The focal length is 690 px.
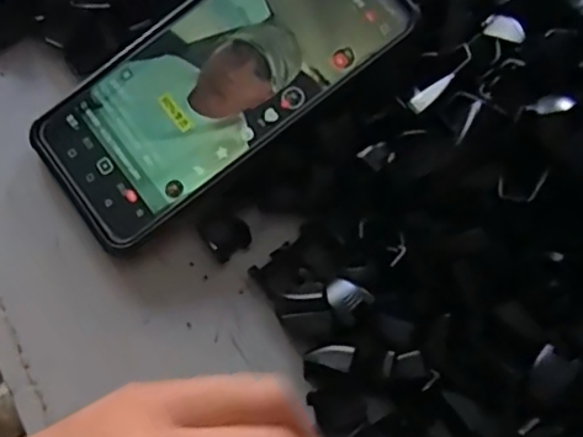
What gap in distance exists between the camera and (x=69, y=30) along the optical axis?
13.28 inches

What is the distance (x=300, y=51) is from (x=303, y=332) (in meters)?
0.12

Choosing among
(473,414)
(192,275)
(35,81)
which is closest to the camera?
(473,414)

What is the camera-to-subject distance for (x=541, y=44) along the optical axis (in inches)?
11.94

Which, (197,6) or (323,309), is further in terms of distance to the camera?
(197,6)

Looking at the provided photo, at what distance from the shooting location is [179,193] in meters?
0.30

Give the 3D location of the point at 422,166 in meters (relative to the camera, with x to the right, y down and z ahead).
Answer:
(0.053, -0.021, 0.293)

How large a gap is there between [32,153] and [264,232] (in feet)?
0.38

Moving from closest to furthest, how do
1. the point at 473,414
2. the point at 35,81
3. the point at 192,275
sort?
the point at 473,414, the point at 192,275, the point at 35,81

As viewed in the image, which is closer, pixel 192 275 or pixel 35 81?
pixel 192 275

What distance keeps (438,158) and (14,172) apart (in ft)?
0.62

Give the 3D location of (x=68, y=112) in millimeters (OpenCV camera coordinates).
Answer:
(-102, -49, 312)

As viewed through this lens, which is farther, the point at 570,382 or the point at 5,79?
the point at 5,79

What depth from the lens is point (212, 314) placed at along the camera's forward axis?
11.74 inches

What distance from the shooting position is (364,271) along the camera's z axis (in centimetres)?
29.8

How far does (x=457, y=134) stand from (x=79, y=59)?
182mm

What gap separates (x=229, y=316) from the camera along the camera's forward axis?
0.30 metres

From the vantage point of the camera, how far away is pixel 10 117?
325mm

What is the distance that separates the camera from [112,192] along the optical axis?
30.1 cm

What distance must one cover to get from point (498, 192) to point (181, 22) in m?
0.16

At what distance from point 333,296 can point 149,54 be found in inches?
5.42

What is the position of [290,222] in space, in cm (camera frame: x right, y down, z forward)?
(-0.1, 0.2, 31.7)

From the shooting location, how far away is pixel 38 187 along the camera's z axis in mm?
311
